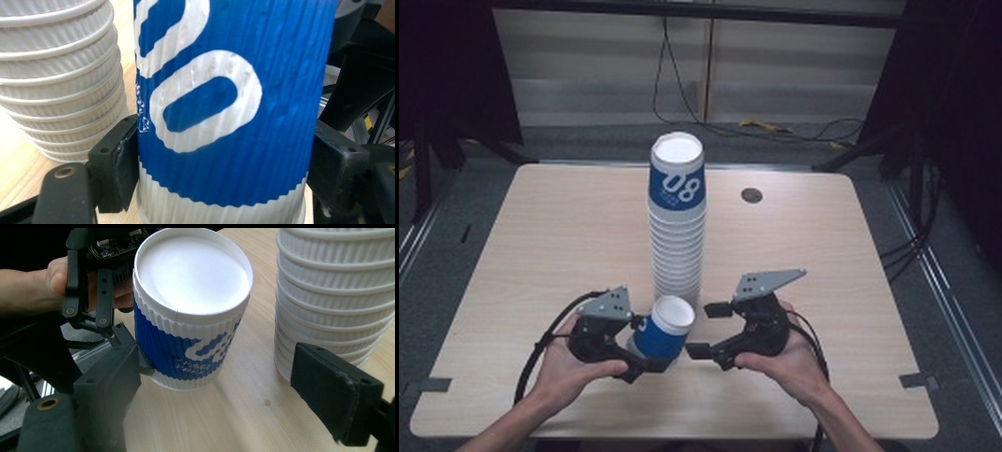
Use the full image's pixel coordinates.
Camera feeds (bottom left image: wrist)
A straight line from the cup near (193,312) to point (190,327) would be 8 millimetres long.
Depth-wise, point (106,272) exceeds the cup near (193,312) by 66 millimetres.
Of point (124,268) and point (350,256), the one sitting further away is point (124,268).
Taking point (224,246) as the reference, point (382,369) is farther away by 83 millimetres.
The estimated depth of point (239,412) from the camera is 202 millimetres.
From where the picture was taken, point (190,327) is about 93 millimetres away.
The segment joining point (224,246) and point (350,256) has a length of 60 millimetres.
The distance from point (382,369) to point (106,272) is 261 millimetres.
